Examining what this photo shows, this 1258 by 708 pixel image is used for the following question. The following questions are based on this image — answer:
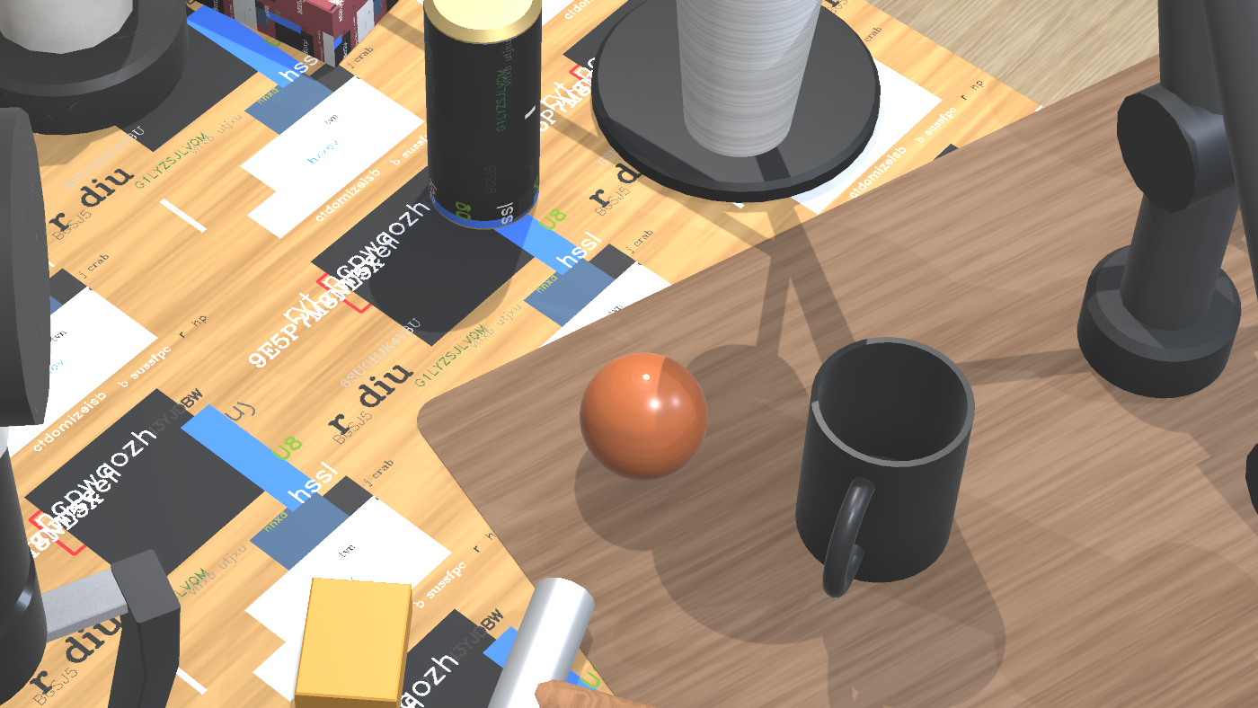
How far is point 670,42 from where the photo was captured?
4.873ft

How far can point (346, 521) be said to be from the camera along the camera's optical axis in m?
1.31

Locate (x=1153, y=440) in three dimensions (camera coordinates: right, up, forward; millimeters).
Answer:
(238, -39, 1358)

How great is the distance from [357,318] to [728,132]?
0.21 m

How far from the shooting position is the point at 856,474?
124.8 cm

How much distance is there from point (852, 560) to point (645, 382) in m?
0.12

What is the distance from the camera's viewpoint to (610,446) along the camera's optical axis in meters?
1.30

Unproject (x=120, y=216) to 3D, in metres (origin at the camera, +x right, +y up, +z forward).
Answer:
(-0.241, 0.065, 1.421)

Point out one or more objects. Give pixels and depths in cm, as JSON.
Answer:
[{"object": "can", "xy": [482, 109], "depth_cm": 135.3}, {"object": "ball", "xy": [643, 416], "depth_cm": 129.2}]

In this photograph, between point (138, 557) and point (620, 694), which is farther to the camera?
point (620, 694)

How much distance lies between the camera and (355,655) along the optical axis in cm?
124.6

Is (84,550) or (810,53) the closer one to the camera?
(84,550)

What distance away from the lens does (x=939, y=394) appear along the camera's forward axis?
4.232 ft

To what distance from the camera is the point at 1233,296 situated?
136.7cm

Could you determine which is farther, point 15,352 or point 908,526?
point 908,526

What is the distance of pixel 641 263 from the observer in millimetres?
1413

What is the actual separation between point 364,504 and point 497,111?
188mm

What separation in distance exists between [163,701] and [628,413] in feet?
1.03
